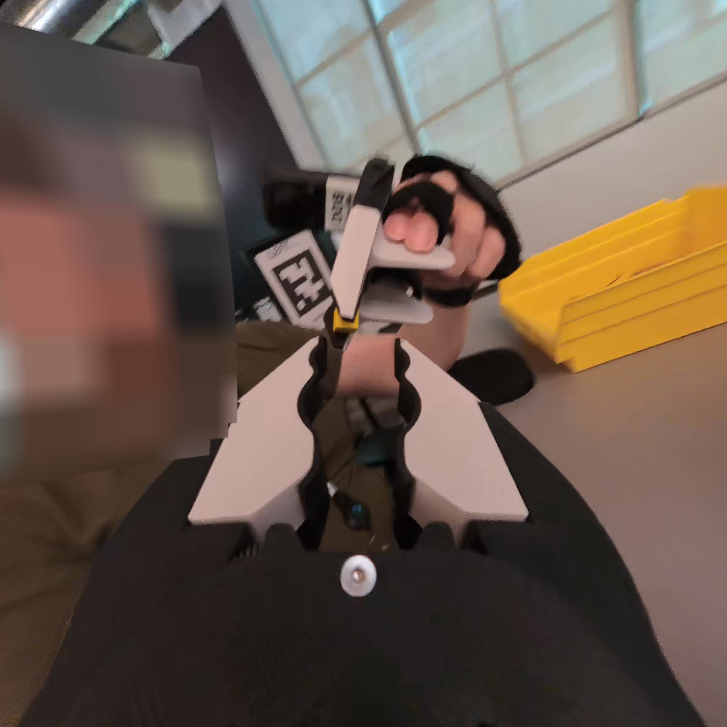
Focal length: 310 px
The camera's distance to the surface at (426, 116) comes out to 2.39 m.
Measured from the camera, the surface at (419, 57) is 2.25 m away.
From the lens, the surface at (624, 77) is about 2.15 m away.
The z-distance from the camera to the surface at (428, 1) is 2.11 m.
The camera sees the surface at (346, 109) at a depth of 2.44 m.
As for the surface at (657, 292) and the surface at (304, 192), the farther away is the surface at (657, 292).
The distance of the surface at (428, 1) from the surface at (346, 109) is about 0.82 m.
